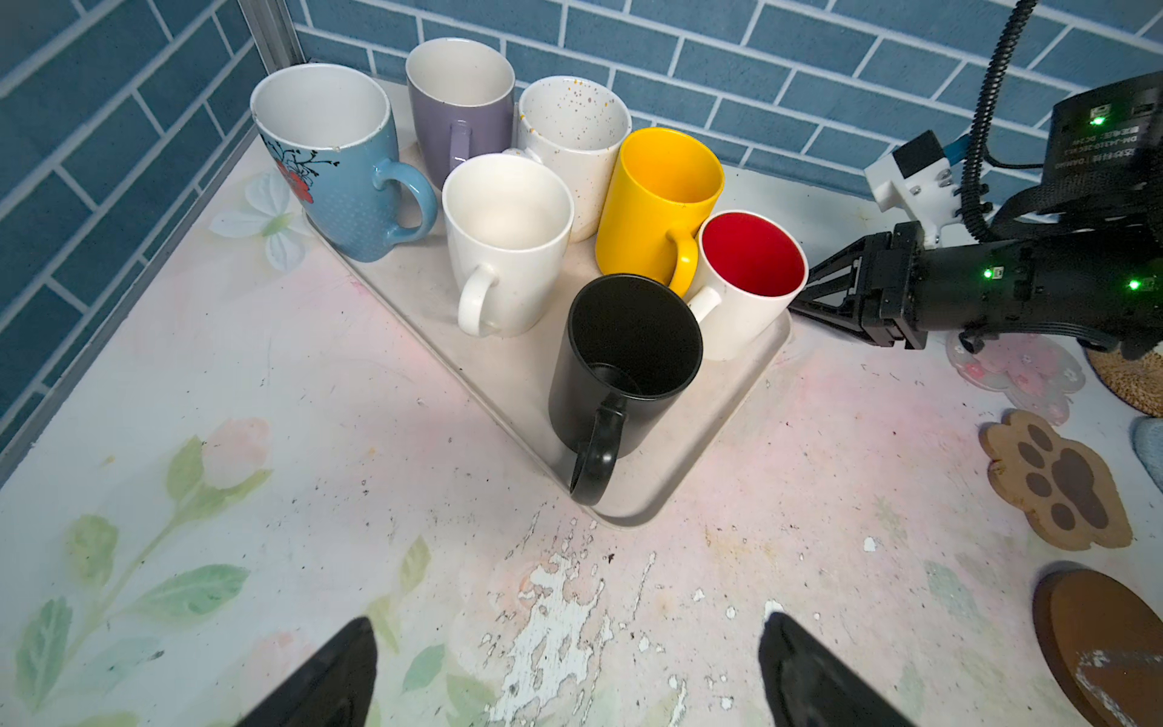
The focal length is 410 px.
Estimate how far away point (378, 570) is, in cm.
25.2
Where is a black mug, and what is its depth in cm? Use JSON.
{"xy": [636, 319], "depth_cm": 28.0}
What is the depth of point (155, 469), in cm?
25.9
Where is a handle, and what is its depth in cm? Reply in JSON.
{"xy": [482, 278], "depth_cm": 24.2}
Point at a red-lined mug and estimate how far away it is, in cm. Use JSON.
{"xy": [753, 263], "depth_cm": 33.9}
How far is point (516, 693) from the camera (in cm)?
23.6
